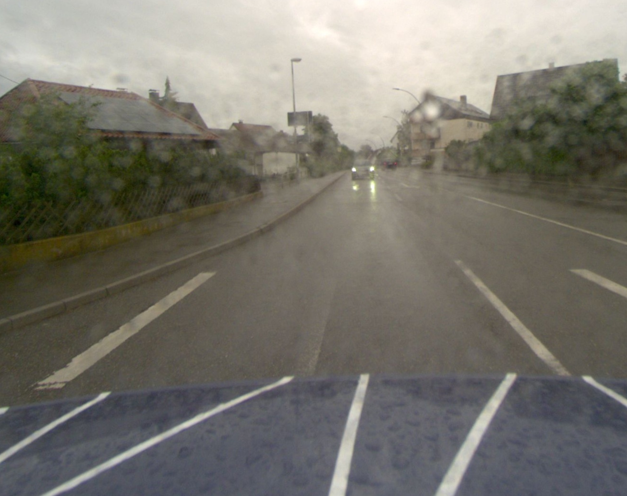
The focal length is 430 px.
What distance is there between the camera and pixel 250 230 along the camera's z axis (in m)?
10.0

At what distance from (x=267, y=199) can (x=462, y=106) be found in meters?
58.5

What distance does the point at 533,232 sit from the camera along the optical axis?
860cm

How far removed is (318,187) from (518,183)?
10.1 m

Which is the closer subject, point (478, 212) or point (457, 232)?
point (457, 232)

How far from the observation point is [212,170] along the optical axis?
13.0 metres

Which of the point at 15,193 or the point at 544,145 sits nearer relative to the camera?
the point at 15,193

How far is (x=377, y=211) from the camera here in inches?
516

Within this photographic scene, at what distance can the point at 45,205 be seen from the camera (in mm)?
7395

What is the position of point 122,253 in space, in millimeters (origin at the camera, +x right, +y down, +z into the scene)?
(-3359, 34, 8469)

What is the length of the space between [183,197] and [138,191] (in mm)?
1246

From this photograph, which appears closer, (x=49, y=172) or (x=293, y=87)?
(x=49, y=172)

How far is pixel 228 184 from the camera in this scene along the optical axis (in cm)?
1389

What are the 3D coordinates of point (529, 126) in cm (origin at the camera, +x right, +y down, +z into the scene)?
(1240, -674, 2268)

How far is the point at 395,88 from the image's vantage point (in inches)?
1930

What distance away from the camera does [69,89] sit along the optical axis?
18694mm

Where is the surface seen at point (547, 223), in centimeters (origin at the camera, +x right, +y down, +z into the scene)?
(523, -49, 919)

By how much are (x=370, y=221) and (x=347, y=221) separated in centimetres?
60

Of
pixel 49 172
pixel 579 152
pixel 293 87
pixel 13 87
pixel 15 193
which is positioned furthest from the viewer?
pixel 293 87

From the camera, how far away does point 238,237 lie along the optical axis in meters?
9.18

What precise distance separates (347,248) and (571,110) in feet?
56.3

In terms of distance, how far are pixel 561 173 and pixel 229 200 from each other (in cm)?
1677

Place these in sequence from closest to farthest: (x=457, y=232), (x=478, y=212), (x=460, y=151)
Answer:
1. (x=457, y=232)
2. (x=478, y=212)
3. (x=460, y=151)
